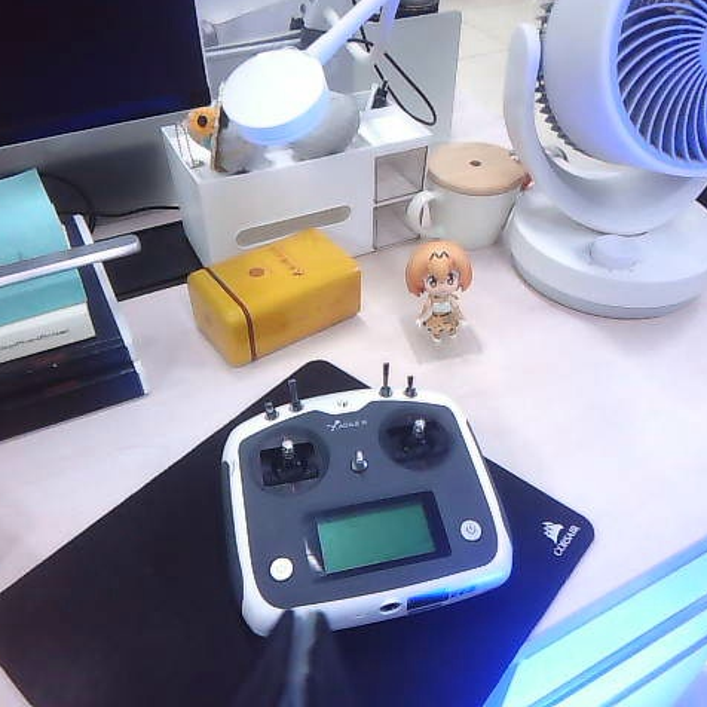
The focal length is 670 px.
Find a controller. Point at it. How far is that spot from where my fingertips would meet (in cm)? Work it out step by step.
Where the fingertips would meet: at (303, 622), depth ≈ 9.5 cm
Controller: at (364, 517), depth ≈ 42.0 cm
Forward = object depth - fingertip depth = 42.0 - 9.5 = 32.5 cm
Right of the fingertips ≈ 0.6 cm
Down from the fingertips ≈ 6.5 cm
Distance = sqrt(forward^2 + right^2 + down^2) = sqrt(32.5^2 + 0.6^2 + 6.5^2) = 33.1 cm
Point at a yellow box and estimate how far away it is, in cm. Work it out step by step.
Position in the image: (269, 297)
Opposite edges: (198, 326), (355, 263)
Apparent size = sqrt((355 - 198)^2 + (326 - 263)^2) = 169 px
Real size ≈ 15.2 cm
Distance from the camera = focal length * real size / apparent size = 670 * 15.2 / 169 = 60.3 cm
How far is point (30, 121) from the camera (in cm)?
50.0
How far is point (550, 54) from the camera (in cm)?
54.6
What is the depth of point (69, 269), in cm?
53.0
